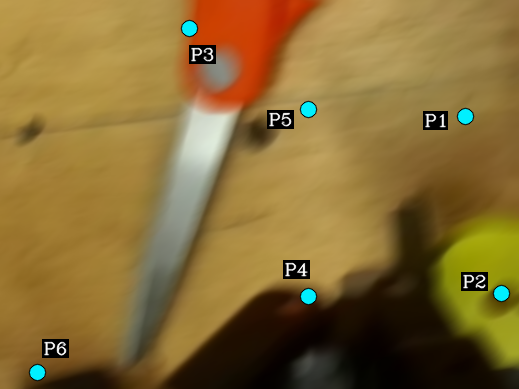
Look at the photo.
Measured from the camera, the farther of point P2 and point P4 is point P2.
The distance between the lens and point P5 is 19.9 centimetres.
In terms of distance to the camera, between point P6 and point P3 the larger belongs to point P6.
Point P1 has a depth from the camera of 18.6 centimetres.
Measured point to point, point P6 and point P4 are 16.2 centimetres apart.
